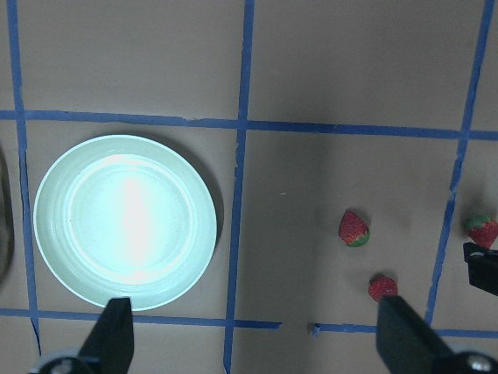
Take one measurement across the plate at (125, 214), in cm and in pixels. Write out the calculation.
Physical size: about 19.8 cm
Edge pixels: (34, 210), (216, 233)
Size in the image = sqrt((216 - 34)^2 + (233 - 210)^2) = 183 px
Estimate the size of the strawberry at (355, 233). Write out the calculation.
Physical size: about 3.6 cm
Edge pixels: (341, 219), (365, 243)
Size in the image = sqrt((365 - 341)^2 + (243 - 219)^2) = 34 px
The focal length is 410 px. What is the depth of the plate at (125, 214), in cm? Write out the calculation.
Depth = focal length * physical size / size in the image = 410 * 19.8 / 183 = 44.4 cm
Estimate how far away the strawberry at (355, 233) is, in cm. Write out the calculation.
Depth = focal length * physical size / size in the image = 410 * 3.6 / 34 = 43.4 cm
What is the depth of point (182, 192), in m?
0.446
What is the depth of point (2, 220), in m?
0.466
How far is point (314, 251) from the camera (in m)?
0.472
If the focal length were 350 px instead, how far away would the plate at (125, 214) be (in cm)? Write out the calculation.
Depth = focal length * physical size / size in the image = 350 * 19.8 / 183 = 37.9 cm
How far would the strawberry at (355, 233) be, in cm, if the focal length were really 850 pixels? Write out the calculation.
Depth = focal length * physical size / size in the image = 850 * 3.6 / 34 = 90.0 cm
